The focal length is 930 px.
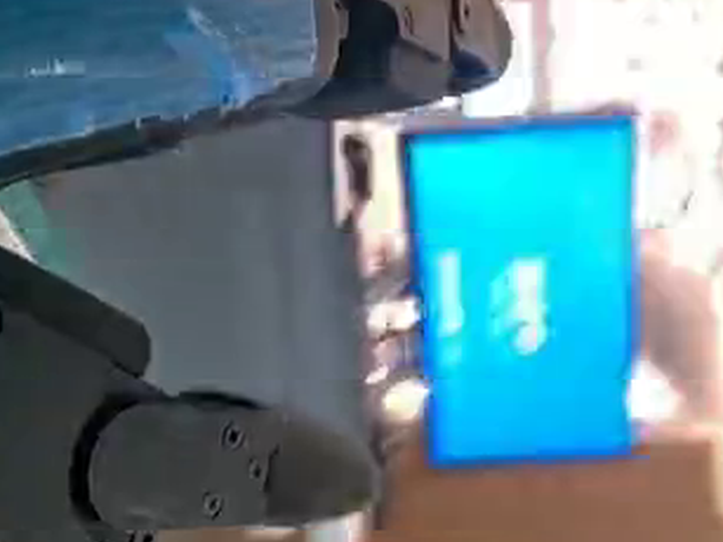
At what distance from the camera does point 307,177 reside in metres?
1.100

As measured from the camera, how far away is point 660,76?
4092 millimetres

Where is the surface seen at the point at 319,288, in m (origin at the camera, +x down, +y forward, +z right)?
(0.023, 1.153, -0.053)

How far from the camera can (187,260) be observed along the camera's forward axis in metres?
1.152

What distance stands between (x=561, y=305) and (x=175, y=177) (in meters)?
0.600

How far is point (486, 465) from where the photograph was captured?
56.79 inches

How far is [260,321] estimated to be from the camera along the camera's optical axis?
116.9cm

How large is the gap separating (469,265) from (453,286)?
1.59 inches

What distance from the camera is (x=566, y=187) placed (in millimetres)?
1338

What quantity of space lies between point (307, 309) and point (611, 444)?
1.816 ft

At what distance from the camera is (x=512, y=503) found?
3.292m

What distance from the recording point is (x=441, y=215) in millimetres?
1366

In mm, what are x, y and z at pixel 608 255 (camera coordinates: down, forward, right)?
(-21, 1350, 359)

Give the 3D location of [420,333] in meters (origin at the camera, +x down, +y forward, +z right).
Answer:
(0.096, 1.407, 0.089)

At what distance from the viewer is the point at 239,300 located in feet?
3.810

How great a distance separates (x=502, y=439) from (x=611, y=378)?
18.8cm
